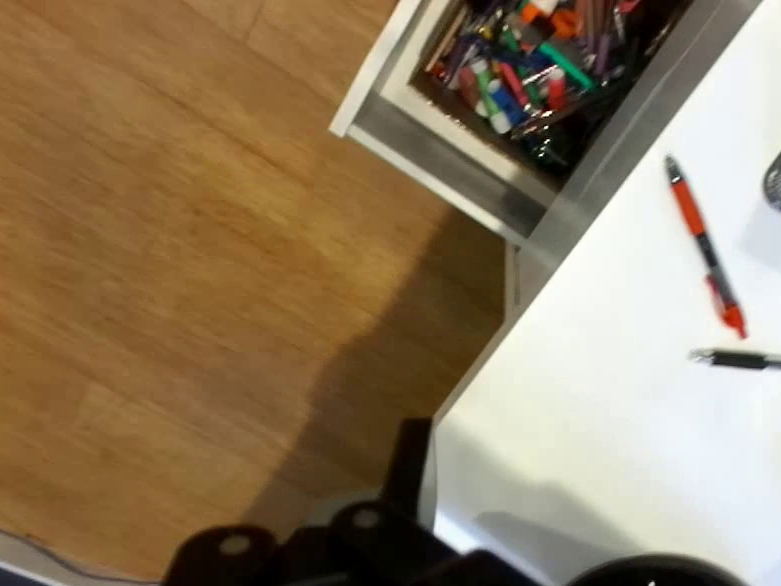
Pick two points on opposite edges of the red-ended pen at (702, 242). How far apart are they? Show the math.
True size ≈ 13.8 cm
Edge pixels: (669, 156), (738, 334)
Apparent size = sqrt((738 - 669)^2 + (334 - 156)^2) = 191 px
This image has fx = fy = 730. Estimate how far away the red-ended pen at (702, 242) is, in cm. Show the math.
Distance = focal length * true size / apparent size = 730 * 13.8 / 191 = 52.7 cm
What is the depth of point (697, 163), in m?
0.479
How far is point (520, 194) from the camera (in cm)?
80.2
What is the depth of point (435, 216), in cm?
128.4
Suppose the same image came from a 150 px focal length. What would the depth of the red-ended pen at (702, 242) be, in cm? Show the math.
Distance = focal length * true size / apparent size = 150 * 13.8 / 191 = 10.8 cm
